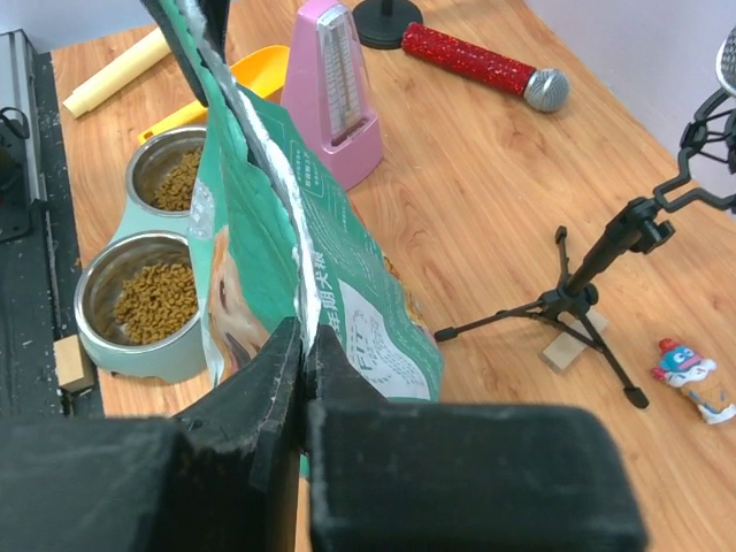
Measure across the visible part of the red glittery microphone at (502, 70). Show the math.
Real size: about 23.0 cm
Edges: (407, 29), (566, 98)
Apparent size = sqrt((566 - 407)^2 + (98 - 29)^2) = 173 px
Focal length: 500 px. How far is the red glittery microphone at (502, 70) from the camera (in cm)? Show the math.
Depth = focal length * real size / apparent size = 500 * 23.0 / 173 = 66.5 cm
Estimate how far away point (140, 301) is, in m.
0.505
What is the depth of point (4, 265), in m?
0.558
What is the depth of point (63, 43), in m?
0.808
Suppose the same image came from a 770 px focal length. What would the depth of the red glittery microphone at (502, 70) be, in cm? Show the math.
Depth = focal length * real size / apparent size = 770 * 23.0 / 173 = 102.4 cm
